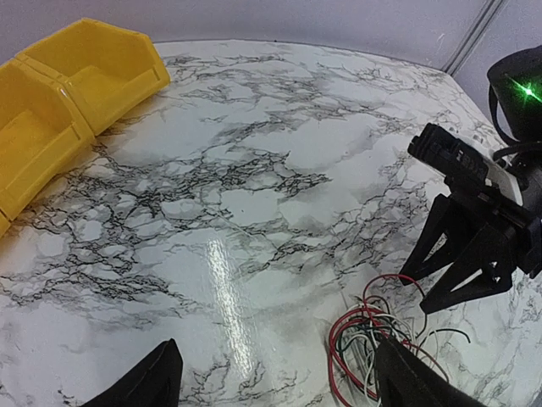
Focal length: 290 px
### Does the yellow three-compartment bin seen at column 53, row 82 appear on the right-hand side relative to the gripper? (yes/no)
No.

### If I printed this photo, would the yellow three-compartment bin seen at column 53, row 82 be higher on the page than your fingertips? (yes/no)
Yes.

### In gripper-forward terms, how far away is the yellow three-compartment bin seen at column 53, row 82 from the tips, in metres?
Still 0.174 m.

